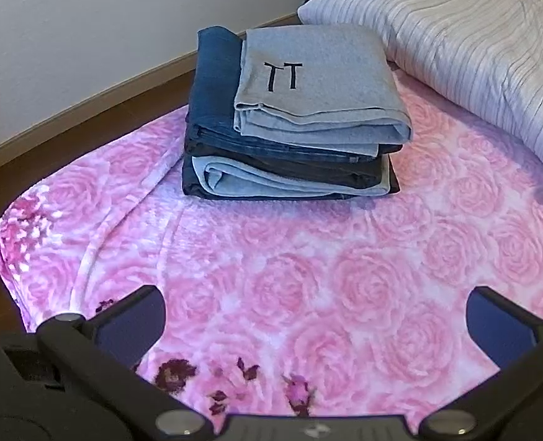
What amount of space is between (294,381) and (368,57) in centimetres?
45.4

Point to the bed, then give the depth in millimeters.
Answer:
[391,281], 608 millimeters

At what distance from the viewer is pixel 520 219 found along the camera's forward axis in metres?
0.689

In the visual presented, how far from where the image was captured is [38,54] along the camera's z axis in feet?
3.976

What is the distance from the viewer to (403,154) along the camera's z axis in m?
0.759

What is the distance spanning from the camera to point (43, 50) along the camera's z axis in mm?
1218

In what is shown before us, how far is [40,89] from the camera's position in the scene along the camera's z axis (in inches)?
50.86

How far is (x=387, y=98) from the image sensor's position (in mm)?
583

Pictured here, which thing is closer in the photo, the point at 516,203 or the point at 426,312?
the point at 426,312

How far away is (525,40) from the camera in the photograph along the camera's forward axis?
2.697 feet

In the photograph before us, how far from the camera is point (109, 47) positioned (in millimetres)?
1380

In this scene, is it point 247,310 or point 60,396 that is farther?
point 247,310

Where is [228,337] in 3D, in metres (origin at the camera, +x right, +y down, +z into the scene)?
(-0.051, 0.135, 0.534)

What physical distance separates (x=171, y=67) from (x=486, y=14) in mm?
1112

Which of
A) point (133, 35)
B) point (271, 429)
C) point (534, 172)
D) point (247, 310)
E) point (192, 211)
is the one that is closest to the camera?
point (271, 429)

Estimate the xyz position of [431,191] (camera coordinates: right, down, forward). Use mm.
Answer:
(253, -44, 714)

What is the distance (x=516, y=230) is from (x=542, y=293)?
117 mm

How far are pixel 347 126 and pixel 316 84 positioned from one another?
8.6 centimetres
